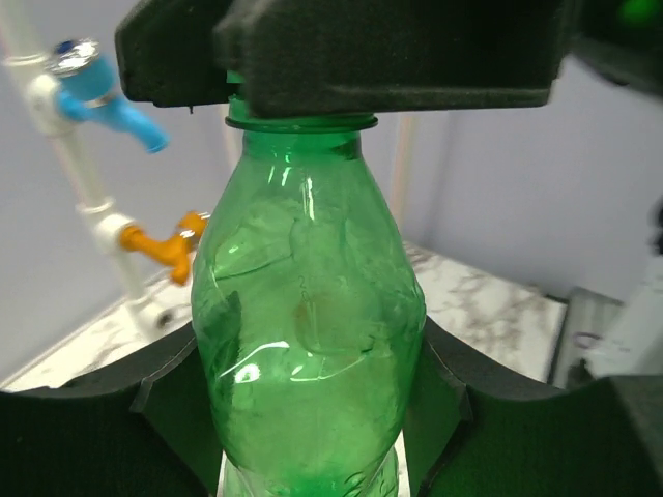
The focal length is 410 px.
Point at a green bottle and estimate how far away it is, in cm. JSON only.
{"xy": [307, 297], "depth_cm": 8.1}
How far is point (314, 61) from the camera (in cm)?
6.4
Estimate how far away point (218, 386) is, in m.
0.09
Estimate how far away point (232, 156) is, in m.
0.84
